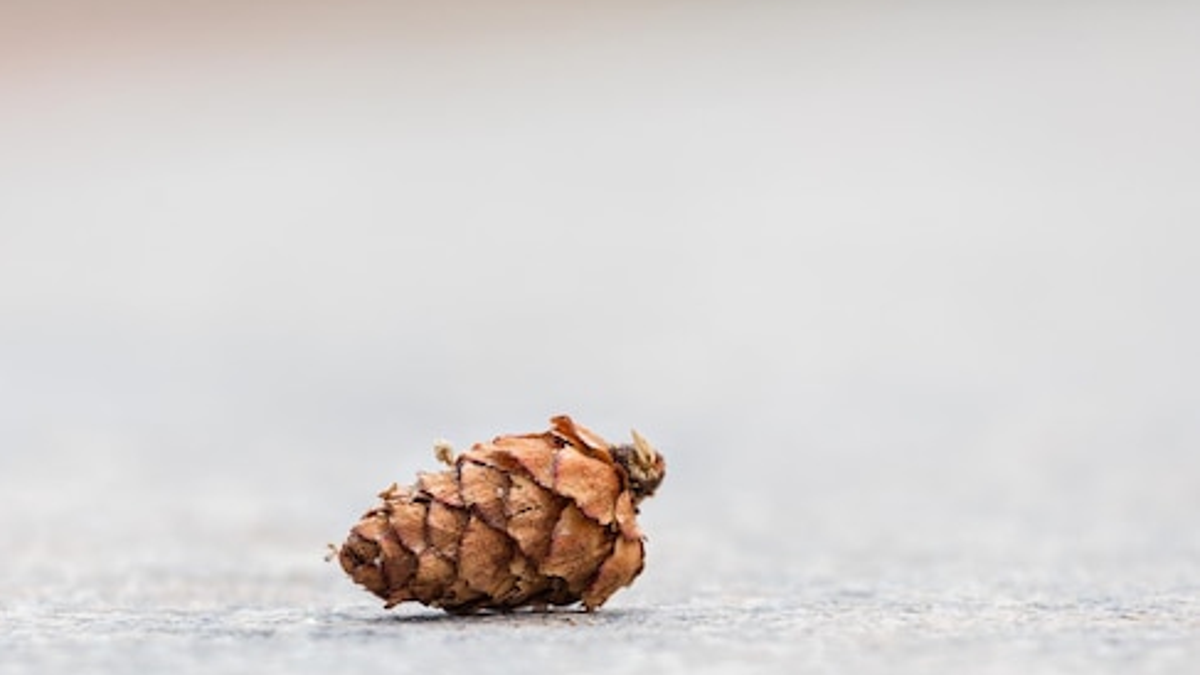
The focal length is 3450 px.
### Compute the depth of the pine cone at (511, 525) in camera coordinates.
32.1 centimeters

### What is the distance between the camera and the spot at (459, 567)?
32.2 centimeters

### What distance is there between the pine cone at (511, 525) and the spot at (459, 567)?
0.6 centimeters

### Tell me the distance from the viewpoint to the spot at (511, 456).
32.2 centimeters

